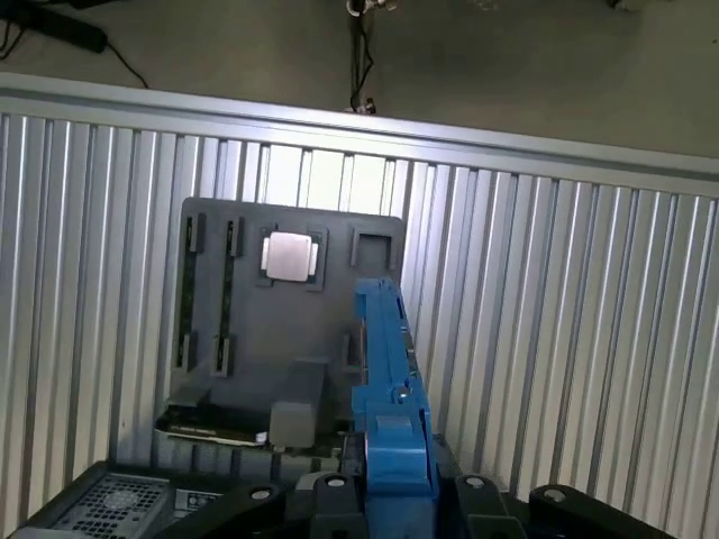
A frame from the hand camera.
Query: What's the range from the camera to the grey tray located at <242, 326>? Roughly is fine.
Result: Approx. 409 mm.
Query: Distance of the table located at <562, 314> relative to the square chip located at <289, 256>? Roughly is fine.
Result: Approx. 268 mm.
Query: What depth does the camera see the square chip located at <289, 256> at? Roughly is fine.
Result: Approx. 394 mm.
Query: Quick one: depth of the table located at <562, 314>? Roughly is fine.
Result: Approx. 428 mm.
Query: Please report the distance between the lens and point <214, 202>. Roughly is fine.
Result: Approx. 403 mm.
